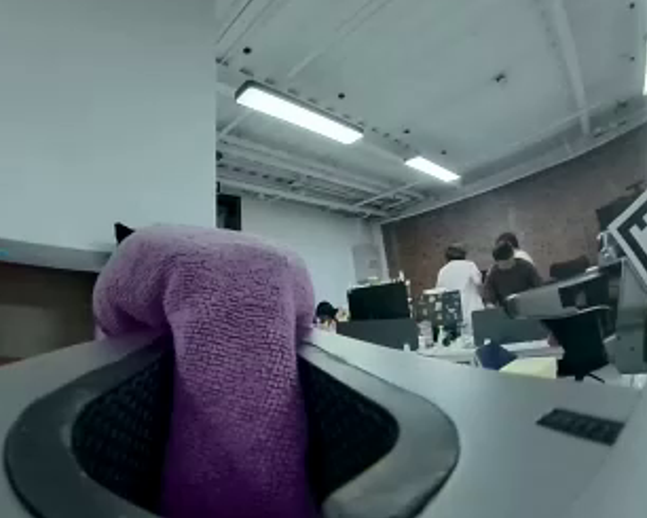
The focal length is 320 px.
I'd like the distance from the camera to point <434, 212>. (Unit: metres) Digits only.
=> 5.538
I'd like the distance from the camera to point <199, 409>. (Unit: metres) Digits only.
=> 0.092
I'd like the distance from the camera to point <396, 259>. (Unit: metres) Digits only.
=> 5.888
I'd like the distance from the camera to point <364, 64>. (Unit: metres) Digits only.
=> 2.277
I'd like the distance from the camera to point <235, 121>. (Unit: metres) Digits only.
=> 2.590
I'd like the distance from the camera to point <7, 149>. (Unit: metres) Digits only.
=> 0.495
